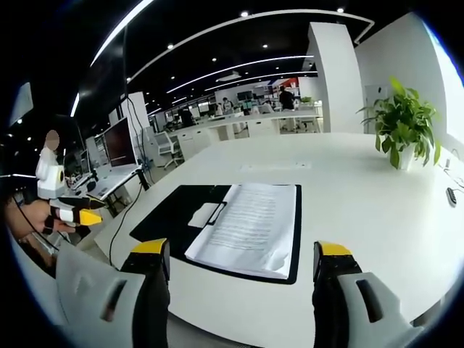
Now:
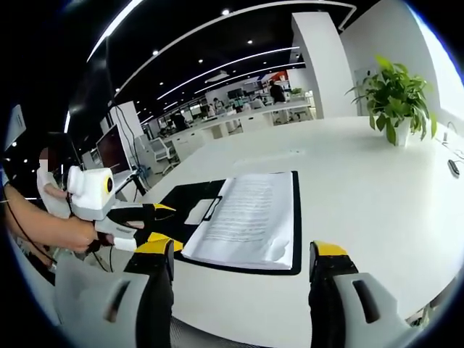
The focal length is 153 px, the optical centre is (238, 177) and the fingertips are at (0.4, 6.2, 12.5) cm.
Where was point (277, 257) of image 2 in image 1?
[276, 267]
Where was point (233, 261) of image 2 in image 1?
[234, 267]
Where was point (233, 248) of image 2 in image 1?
[236, 255]
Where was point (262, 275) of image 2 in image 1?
[261, 282]
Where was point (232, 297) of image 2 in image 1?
[232, 300]
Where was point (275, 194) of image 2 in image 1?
[278, 206]
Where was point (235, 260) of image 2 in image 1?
[237, 266]
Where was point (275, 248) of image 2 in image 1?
[275, 259]
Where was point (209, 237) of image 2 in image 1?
[212, 242]
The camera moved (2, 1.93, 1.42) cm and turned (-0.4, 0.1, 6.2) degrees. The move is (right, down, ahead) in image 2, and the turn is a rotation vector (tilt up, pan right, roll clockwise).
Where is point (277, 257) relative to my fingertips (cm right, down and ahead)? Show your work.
Match in image 1: (276, 267)
Lens distortion: too large to triangulate
Depth by eye ≈ 21.0 cm
Right of the camera ≈ 6.1 cm
Down from the camera ≈ 12.4 cm
Offset = (right, down, depth) - fingertips = (6.1, 12.4, 21.0) - (0.4, 6.2, 12.5) = (5.7, 6.2, 8.5) cm
Would the fingertips close on that exact spot? no
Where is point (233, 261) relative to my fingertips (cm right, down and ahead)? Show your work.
Match in image 1: (234, 267)
Lens distortion: too large to triangulate
Depth by eye ≈ 23.0 cm
Right of the camera ≈ -0.9 cm
Down from the camera ≈ 14.1 cm
Offset = (right, down, depth) - fingertips = (-0.9, 14.1, 23.0) - (0.4, 6.2, 12.5) = (-1.3, 7.9, 10.5) cm
Would the fingertips close on that exact spot? no
